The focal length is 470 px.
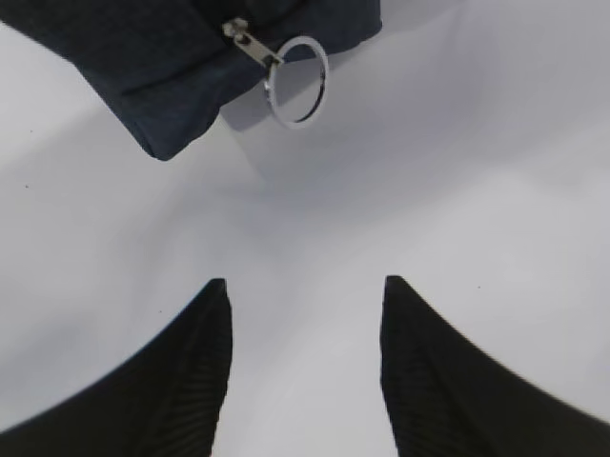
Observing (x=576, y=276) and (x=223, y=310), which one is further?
(x=576, y=276)

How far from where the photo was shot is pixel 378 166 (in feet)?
0.846

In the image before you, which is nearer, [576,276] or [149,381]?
[149,381]

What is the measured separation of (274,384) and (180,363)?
20.3 cm

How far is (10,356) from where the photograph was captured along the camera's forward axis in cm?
29.0

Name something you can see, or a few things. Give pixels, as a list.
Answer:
- lunch bag [162, 56]

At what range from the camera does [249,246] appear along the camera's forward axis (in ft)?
0.880

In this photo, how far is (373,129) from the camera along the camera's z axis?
258 mm

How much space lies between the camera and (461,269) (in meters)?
0.254

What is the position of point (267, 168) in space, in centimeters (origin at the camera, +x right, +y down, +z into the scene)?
(-2.3, -2.4, 26.7)

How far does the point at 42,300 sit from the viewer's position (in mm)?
285

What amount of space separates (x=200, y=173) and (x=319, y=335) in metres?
0.116

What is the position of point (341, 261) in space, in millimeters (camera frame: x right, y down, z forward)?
(19, 28, 262)

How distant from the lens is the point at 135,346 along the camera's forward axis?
277 millimetres

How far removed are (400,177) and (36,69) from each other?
0.737 ft

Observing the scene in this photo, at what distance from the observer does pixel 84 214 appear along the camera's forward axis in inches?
11.04

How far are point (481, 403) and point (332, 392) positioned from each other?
0.213 meters
